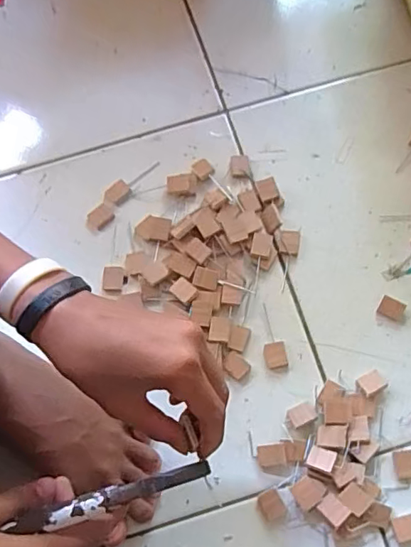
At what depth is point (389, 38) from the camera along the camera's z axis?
2.005ft

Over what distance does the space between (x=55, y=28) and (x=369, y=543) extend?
2.208ft

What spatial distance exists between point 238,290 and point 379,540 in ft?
0.848

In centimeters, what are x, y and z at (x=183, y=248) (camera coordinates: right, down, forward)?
(-2.1, -2.4, 52.5)

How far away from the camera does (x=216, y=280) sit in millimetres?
510

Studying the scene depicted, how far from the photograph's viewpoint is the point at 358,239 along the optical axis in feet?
1.725

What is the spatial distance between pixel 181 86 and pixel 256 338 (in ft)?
1.020

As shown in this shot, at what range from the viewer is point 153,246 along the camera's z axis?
53.7 centimetres

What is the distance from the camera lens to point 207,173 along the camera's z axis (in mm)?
559

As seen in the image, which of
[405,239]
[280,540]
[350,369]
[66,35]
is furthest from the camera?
[66,35]

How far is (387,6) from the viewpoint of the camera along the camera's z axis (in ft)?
2.047

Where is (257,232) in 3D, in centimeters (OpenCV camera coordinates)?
(5.4, -4.1, 52.6)

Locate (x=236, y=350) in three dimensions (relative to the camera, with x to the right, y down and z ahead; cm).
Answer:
(3.0, 7.4, 48.6)

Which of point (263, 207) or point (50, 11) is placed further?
point (50, 11)

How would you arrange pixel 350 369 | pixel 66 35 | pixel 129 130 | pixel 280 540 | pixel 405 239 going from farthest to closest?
pixel 66 35 → pixel 129 130 → pixel 405 239 → pixel 350 369 → pixel 280 540

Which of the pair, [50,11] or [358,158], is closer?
[358,158]

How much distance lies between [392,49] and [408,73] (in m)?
0.035

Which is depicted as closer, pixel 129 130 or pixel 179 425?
pixel 179 425

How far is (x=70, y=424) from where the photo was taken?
1.433ft

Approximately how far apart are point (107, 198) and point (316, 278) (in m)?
0.237

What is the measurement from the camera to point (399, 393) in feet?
1.519

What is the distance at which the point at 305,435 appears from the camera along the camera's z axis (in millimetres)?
450

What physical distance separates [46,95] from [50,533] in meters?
0.493
